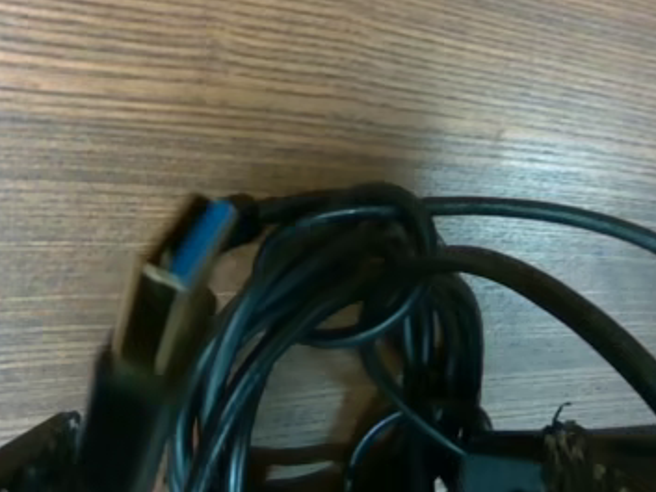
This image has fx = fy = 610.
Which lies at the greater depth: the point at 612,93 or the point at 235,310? Farther: the point at 612,93
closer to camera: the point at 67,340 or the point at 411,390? The point at 67,340, it seems.
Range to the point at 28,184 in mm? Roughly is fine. Roughly 156 millimeters.
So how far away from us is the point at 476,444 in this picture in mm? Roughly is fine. 176 millimeters or so.
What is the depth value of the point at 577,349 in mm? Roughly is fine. Roughly 248 millimeters from the viewpoint.
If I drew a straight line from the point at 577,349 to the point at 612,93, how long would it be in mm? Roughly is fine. Looks like 103 millimeters.
